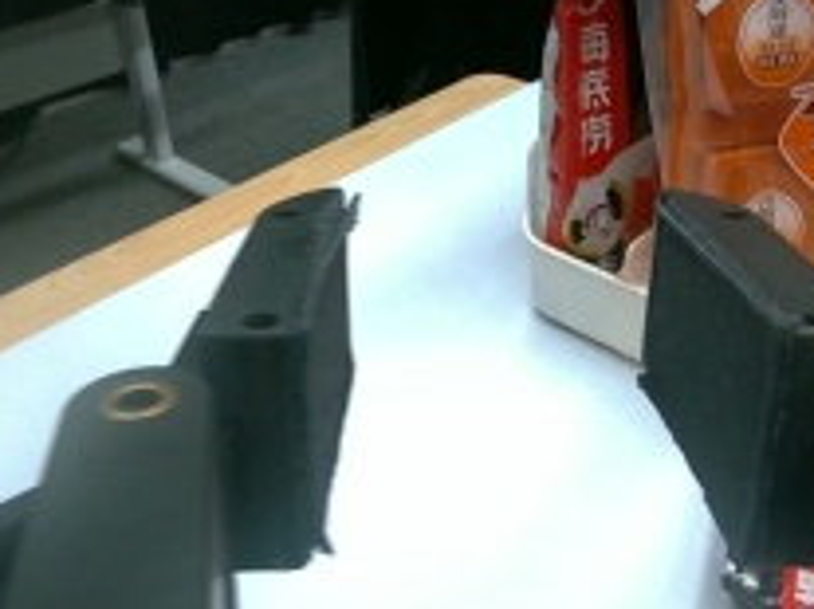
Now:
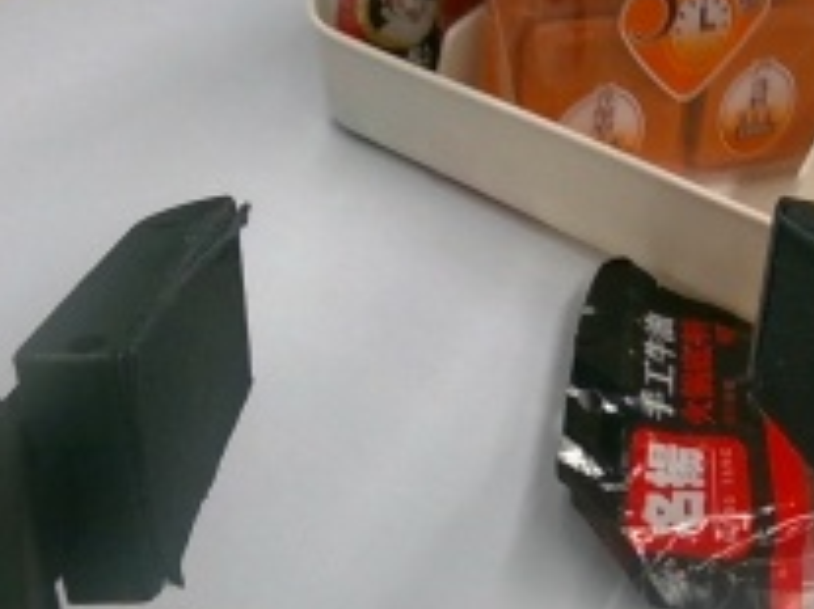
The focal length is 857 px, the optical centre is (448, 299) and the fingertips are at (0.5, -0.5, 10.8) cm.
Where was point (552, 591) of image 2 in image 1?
out of view
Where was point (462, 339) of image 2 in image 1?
[647, 484]
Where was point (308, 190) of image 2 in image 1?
[515, 363]
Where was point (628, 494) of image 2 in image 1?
[781, 608]
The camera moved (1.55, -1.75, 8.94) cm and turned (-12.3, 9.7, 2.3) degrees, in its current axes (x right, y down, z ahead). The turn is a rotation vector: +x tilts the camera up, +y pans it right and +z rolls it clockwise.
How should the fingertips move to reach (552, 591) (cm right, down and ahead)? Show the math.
Same point in image 1: out of view, so can't triangulate
Depth ≈ 22.6 cm
Right of the camera = (x - centre x) × depth / focal length = (552 - 448) × 22.6 / 857 = 2.7 cm
Down from the camera = (y - centre y) × depth / focal length = (591 - 299) × 22.6 / 857 = 7.7 cm
From the fingertips = (right, down, depth) - fingertips = (2.7, 7.7, 22.6) - (0.5, -0.5, 10.8) = (2.2, 8.2, 11.8) cm
If I closed now, would that point be between the fingertips? no
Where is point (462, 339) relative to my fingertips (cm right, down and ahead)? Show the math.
Same point in image 1: (647, 484)
Lens distortion: small
Without the rotation = (647, 484) rotated by (12.3, -9.7, -2.3) degrees = (499, 290)
Parallax in y = 290 - 339 = -49 px
Pixels from centre = 290 - 299 = -9 px
Depth = (focal length × move down - pixels from centre × move ahead) / parallax = (857 × (-1.75) - (-9) × 8.94) / (-49) = (-1499.75 - (-80.46)) / (-49) = -1419.29 / (-49) = 29.0 cm
Right of the camera = (x - centre x) × depth / focal length = (462 - 448) × 29.0 / 857 = 0.5 cm
Down from the camera = (y - centre y) × depth / focal length = (339 - 299) × 29.0 / 857 = 1.4 cm
From the fingertips = (right, down, depth) - fingertips = (0.5, 1.4, 29.0) - (0.5, -0.5, 10.8) = (0.0, 1.9, 18.2) cm
If I closed now, would that point be between the fingertips? no
